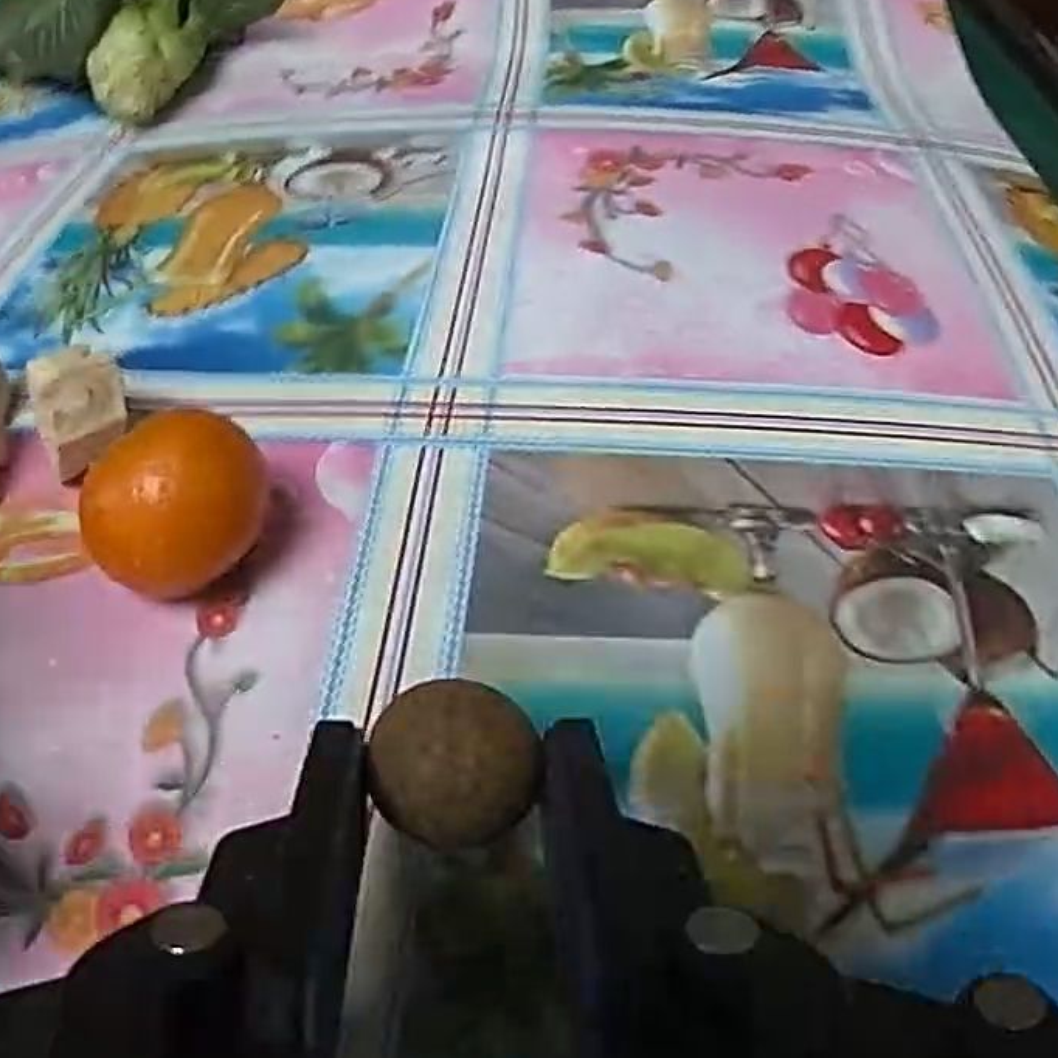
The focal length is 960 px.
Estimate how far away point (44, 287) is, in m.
0.254
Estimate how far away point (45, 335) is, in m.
0.236
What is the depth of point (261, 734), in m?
0.153
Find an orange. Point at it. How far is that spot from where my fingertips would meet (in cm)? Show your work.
Where the fingertips would meet: at (452, 776), depth ≈ 12.9 cm
Orange: at (176, 494), depth ≈ 15.6 cm
Ahead = object depth − fingertip depth = 15.6 − 12.9 = 2.7 cm
Right of the fingertips ≈ -4.6 cm
Down from the fingertips ≈ -4.0 cm
Straight-line distance = √(ahead² + right² + down²) = √(2.7² + (-4.6)² + (-4.0)²) = 6.7 cm
